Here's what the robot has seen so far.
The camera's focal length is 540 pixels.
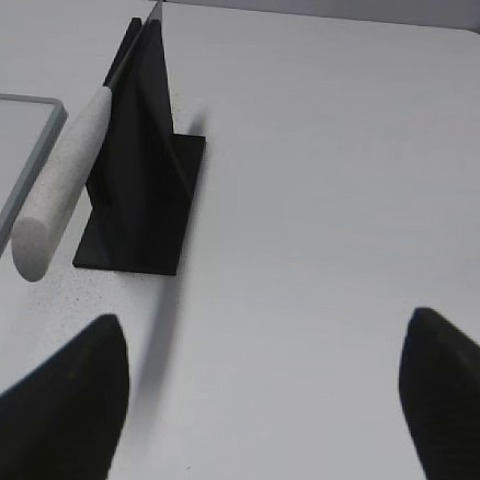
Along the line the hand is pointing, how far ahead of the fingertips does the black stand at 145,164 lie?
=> 294 millimeters more.
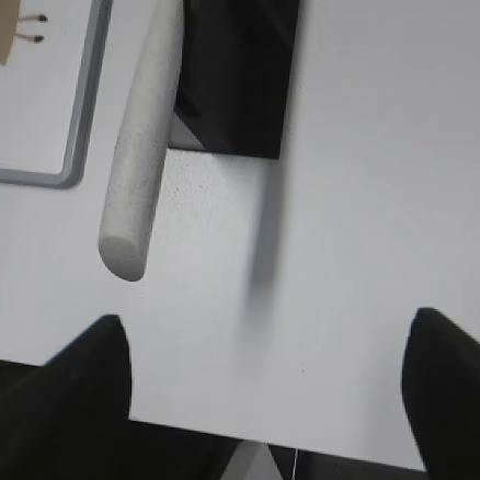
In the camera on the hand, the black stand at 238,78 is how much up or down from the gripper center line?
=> Looks like 27 millimeters up.
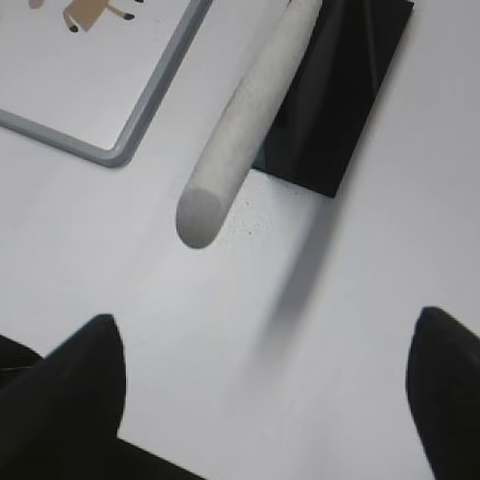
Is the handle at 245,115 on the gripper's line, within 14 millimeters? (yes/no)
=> no
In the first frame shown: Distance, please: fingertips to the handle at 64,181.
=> Close to 189 millimeters.
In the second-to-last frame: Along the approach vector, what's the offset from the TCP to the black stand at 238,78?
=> 251 millimeters along the approach axis.
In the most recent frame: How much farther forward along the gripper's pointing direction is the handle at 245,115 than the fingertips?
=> Looks like 104 millimeters.
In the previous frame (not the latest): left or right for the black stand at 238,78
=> Left, no doubt.
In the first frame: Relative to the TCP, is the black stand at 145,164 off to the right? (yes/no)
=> no
